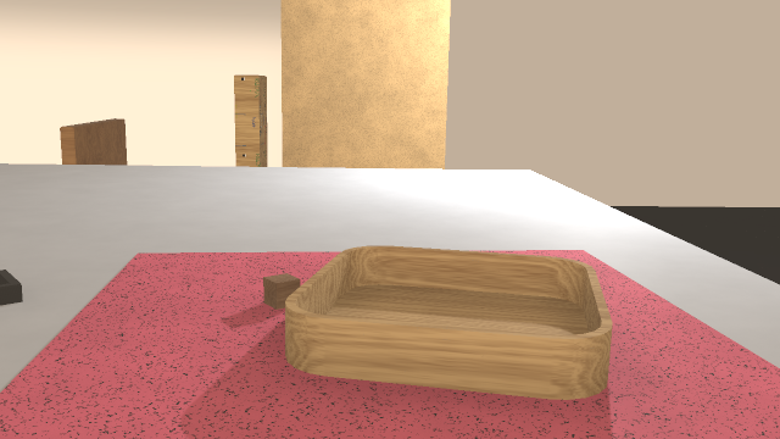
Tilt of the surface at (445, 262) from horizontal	90°
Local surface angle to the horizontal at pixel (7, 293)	89°
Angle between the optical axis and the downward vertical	79°
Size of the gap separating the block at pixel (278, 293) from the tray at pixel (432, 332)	1 in
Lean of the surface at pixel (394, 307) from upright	90°
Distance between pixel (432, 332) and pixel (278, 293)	7 in
